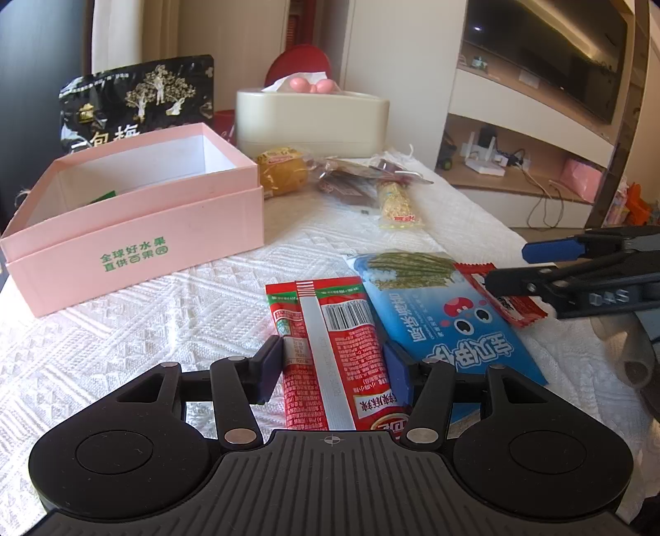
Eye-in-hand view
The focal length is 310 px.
Tell me how far into the scene the blue seaweed snack packet at (446,322) sits, measured from the camera.
Options: 17cm | 37cm
17cm
how far is the blue seaweed snack packet at (446,322) from the brown packet at (351,186) in real life
Options: 11cm | 6cm | 20cm
20cm
How far back is the yellow stick packet at (398,204) relative to the long red snack packet at (330,351), as seen by the camera?
Options: 23cm | 39cm | 13cm
13cm
Is point (329,213) located more distant from the camera compared to the open pink box at (136,215)?
Options: Yes | No
Yes
Along the viewing direction, how far away is the cream tissue box at (312,120)?
Options: 80cm | 114cm | 40cm | 56cm
40cm
